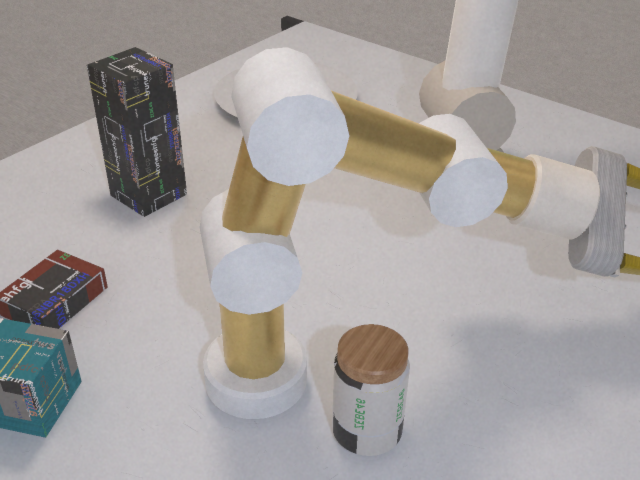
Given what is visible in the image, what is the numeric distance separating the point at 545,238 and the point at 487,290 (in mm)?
130

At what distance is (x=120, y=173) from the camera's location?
95.8cm

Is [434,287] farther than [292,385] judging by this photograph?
Yes

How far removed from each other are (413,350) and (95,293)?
34.7 cm

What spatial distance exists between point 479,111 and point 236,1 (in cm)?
343.8

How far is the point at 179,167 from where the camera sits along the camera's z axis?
977 mm

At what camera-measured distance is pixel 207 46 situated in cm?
366.8

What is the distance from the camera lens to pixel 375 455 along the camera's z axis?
2.231ft

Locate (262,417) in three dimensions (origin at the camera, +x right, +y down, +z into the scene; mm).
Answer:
(-53, 163, 713)

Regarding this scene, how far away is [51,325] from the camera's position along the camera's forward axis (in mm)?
796

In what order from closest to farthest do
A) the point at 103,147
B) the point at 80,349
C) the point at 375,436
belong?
the point at 375,436
the point at 80,349
the point at 103,147

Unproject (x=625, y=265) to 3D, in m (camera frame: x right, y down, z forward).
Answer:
(0.288, 0.024, 0.733)

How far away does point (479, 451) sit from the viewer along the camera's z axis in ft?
2.27

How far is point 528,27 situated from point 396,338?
11.748ft

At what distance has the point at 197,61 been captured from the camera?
3.54m

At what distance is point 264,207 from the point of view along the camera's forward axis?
0.60 m
